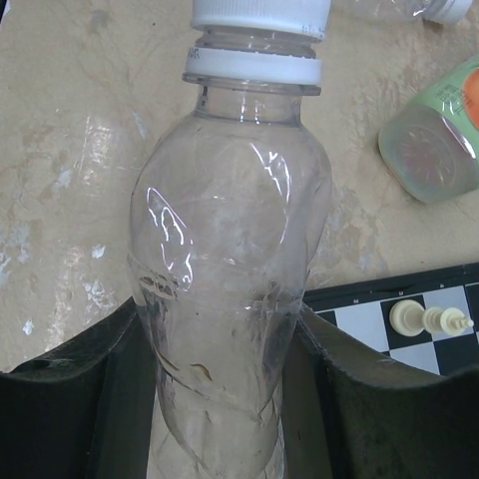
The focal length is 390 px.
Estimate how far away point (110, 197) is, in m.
0.289
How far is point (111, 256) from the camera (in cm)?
28.4
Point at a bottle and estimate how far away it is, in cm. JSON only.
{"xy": [464, 130], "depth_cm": 24.7}
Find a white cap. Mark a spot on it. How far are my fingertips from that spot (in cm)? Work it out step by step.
Where the fingertips would meet: at (216, 292), depth ≈ 14.9 cm
White cap: at (207, 62), depth ≈ 8.2 cm
Forward = object depth - fingertip depth = 8.2 - 14.9 = -6.7 cm
Right of the fingertips ≈ -0.1 cm
Down from the fingertips ≈ -5.7 cm
Distance = sqrt(forward^2 + right^2 + down^2) = sqrt((-6.7)^2 + (-0.1)^2 + (-5.7)^2) = 8.8 cm
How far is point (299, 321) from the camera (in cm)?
10.4
